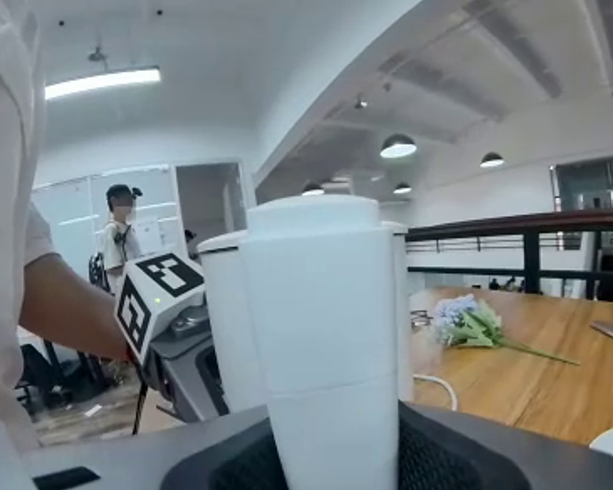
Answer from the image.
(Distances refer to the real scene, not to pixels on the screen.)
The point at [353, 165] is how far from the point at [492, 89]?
Approx. 3.22 m.
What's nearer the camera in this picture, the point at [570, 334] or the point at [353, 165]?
The point at [570, 334].
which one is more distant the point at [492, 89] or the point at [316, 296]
The point at [492, 89].
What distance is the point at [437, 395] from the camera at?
Approx. 0.29 m.
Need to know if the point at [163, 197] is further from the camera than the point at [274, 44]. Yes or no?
Yes.
